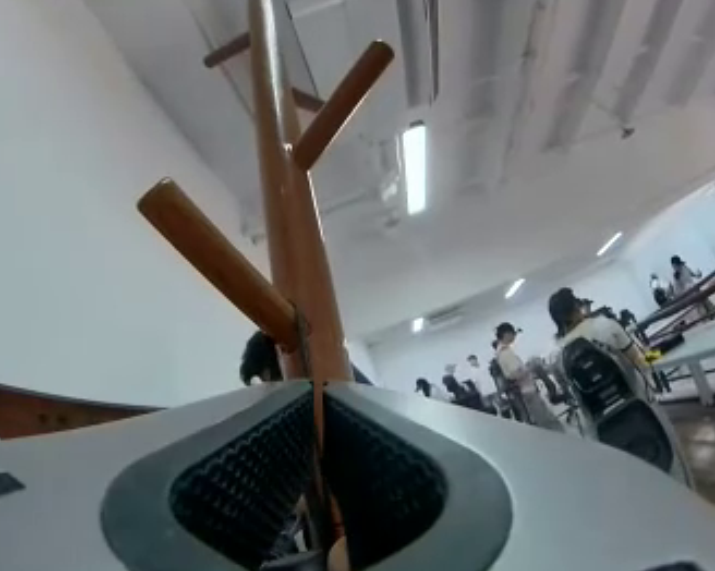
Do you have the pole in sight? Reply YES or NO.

YES.

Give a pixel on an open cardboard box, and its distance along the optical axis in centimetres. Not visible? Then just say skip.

skip

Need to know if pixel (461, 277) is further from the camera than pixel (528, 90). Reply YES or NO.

YES.

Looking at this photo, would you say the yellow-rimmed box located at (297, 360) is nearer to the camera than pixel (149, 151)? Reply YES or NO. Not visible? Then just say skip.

skip

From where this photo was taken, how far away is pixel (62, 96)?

84 cm or so.

